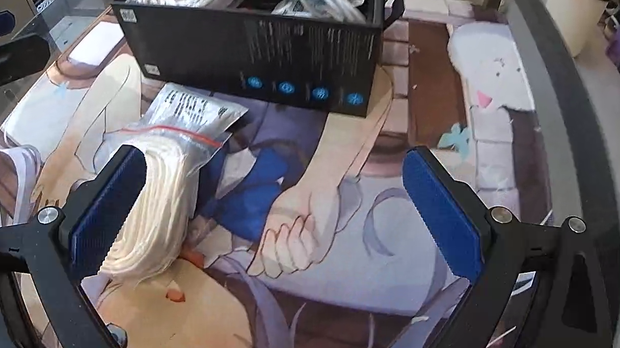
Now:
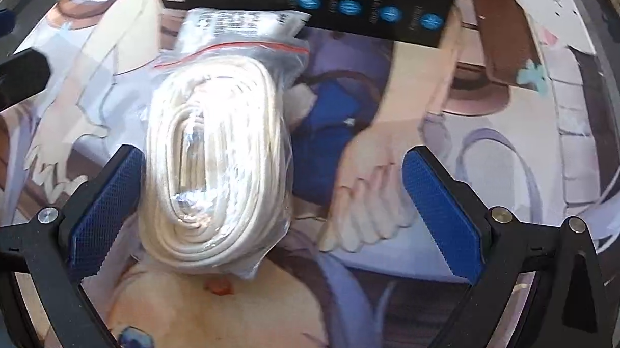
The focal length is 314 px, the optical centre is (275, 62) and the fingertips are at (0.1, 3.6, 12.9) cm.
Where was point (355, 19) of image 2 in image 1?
[292, 97]
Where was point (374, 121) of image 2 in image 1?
[300, 180]
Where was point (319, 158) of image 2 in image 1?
[254, 207]
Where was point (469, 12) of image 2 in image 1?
[403, 82]
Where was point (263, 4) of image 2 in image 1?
[222, 82]
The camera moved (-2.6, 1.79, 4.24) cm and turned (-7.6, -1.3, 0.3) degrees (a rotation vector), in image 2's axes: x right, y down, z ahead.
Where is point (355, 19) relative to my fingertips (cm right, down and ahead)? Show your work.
Same point in image 1: (292, 97)
Lens distortion: small
Without the rotation = (292, 97) rotated by (7.6, 1.3, -0.3) degrees = (299, 55)
Parallax in x = 299 - 355 = -56 px
Pixels from centre = 299 - 275 = 24 px
Depth = (focal length · move right - pixels from centre · move ahead) / parallax = (314 · (-2.6) - 24 · 4.24) / (-56) = (-816.4 - 101.76) / (-56) = -918.16 / (-56) = 16.4 cm
Right of the camera = (x - centre x) · depth / focal length = (355 - 275) · 16.4 / 314 = 4.2 cm
Down from the camera = (y - centre y) · depth / focal length = (19 - 62) · 16.4 / 314 = -2.2 cm
From the fingertips = (right, down, depth) - fingertips = (4.2, -2.2, 16.4) - (0.1, 3.6, 12.9) = (4.1, -5.8, 3.5) cm
Would the fingertips close on that exact spot? no
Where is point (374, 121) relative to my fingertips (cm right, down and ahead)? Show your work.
Same point in image 1: (300, 180)
Lens distortion: small
Without the rotation = (300, 180) rotated by (7.6, 1.3, -0.3) degrees = (307, 135)
Parallax in x = 307 - 374 = -67 px
Pixels from centre = 307 - 275 = 32 px
Depth = (focal length · move right - pixels from centre · move ahead) / parallax = (314 · (-2.6) - 32 · 4.24) / (-67) = (-816.4 - 135.68) / (-67) = -952.08 / (-67) = 14.2 cm
Right of the camera ≈ 4.7 cm
Down from the camera ≈ 2.8 cm
From the fingertips = (right, down, depth) - fingertips = (4.7, 2.8, 14.2) - (0.1, 3.6, 12.9) = (4.6, -0.8, 1.3) cm
Would the fingertips close on that exact spot? maybe
